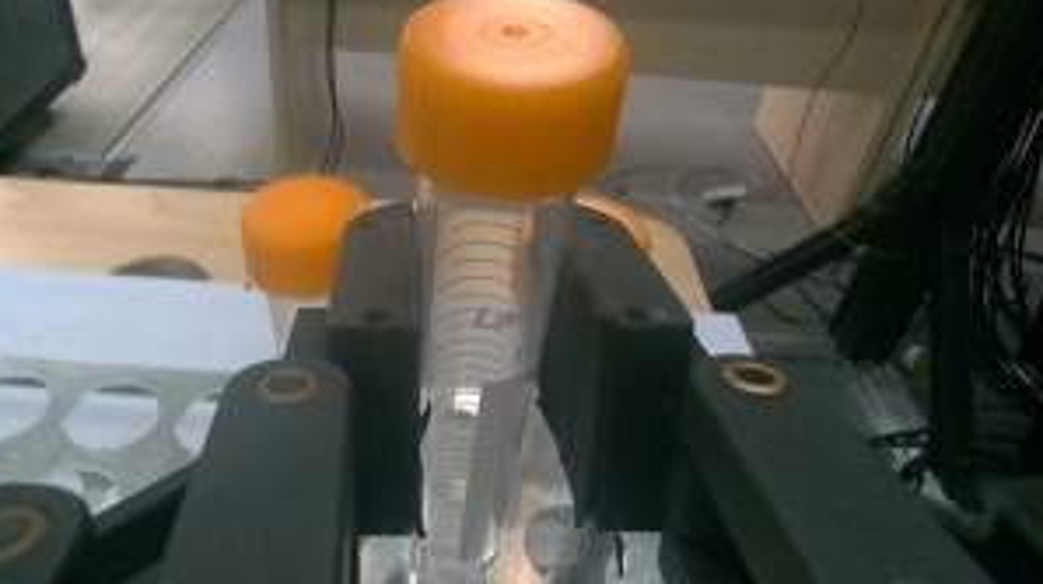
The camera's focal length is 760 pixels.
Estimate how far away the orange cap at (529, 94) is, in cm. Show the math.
Actual size ≈ 1.7 cm
Edge pixels: (402, 89), (622, 98)
Apparent size = √((622 − 402)² + (98 − 89)²) = 220 px
Distance = focal length × actual size ÷ apparent size = 760 × 1.7 ÷ 220 = 5.9 cm
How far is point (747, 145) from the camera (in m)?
1.988
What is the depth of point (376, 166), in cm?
179.4
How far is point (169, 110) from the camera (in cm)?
196.5
